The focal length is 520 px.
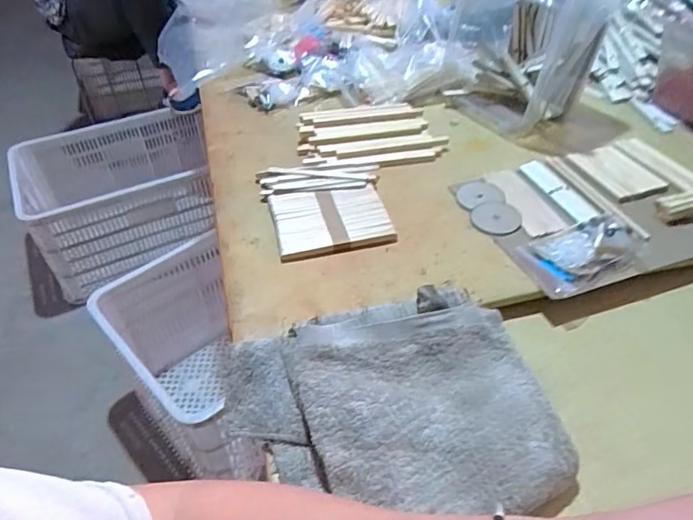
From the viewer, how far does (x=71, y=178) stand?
166.4 cm

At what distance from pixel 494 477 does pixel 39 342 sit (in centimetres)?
151.4

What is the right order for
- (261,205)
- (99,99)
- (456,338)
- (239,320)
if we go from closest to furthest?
(456,338)
(239,320)
(261,205)
(99,99)

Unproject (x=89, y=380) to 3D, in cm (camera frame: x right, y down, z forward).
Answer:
(-70.3, 32.9, 142.1)

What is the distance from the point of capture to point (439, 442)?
36.4 centimetres

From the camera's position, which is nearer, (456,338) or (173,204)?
(456,338)

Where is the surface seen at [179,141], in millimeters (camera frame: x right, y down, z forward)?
(-548, -390, 1710)

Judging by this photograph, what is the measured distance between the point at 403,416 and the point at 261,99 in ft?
1.840

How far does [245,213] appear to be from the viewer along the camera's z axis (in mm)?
594

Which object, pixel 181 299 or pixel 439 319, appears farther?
pixel 181 299

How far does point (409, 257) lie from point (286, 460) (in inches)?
9.45

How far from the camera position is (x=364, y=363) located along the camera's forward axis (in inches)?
15.93

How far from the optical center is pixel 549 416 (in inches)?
15.15

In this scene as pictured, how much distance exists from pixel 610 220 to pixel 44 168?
164.9 cm

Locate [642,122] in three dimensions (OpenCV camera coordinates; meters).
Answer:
(0.423, -0.196, 0.744)

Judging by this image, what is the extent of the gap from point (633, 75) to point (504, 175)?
0.363m

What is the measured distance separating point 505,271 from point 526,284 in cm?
2.6

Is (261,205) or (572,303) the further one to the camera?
(261,205)

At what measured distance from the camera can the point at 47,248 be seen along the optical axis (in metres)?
1.392

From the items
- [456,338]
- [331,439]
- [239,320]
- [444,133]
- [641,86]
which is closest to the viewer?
[331,439]

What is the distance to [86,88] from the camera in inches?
84.30

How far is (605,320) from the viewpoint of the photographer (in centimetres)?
50.0

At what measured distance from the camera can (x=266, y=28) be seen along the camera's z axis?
0.969m
